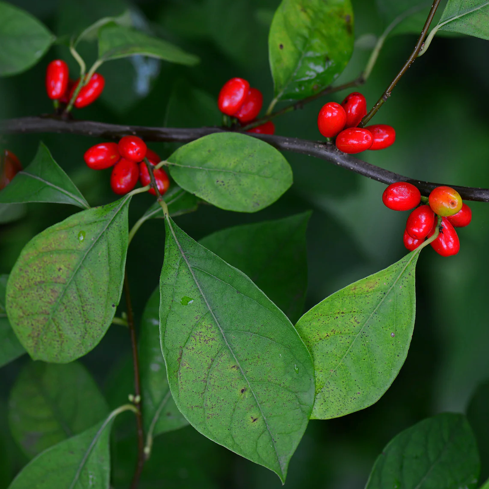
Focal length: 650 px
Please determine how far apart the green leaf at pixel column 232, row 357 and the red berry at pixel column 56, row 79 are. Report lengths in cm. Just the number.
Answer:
8.6
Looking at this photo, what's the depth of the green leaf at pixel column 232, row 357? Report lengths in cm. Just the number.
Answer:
14.2
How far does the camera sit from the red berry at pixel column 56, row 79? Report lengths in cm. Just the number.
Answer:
16.9
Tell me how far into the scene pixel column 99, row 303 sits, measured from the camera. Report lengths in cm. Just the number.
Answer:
14.9
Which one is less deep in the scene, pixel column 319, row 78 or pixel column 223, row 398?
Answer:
pixel column 223, row 398
